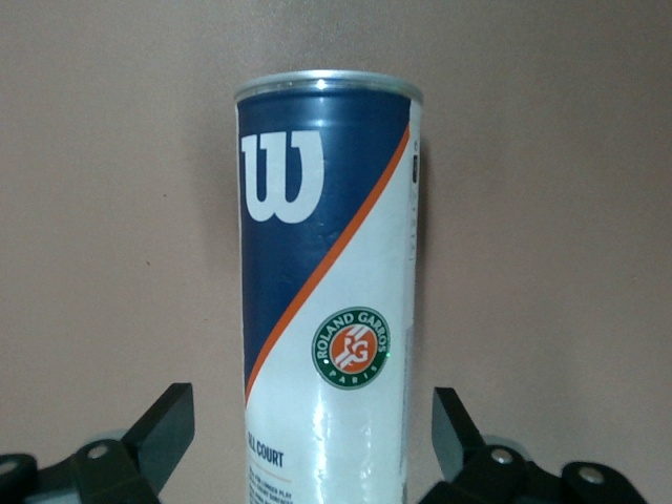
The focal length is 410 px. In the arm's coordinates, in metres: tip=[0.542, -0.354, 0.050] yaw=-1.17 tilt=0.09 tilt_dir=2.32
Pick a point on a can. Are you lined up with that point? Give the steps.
Can: at (330, 137)
Where the gripper would land: (313, 410)
Offset right in the image ≈ 0.011 m
Offset up in the image ≈ 0.104 m
Image right, in the arm's axes = (cos(yaw), sin(yaw)) = (cos(-1.17), sin(-1.17)) = (0.390, -0.921)
Image up, in the arm's axes = (-sin(yaw), cos(yaw)) = (0.921, 0.390)
Move = offset right × image right + offset up × image up = 0.011 × (0.390, -0.921) + 0.104 × (0.921, 0.390) = (0.100, 0.030) m
New position = tip + move = (0.542, -0.354) + (0.100, 0.030) = (0.642, -0.324) m
Length of the move = √(0.100² + 0.030²) = 0.104 m
Lined up (within 0.02 m)? 0.104 ≥ 0.02, so no
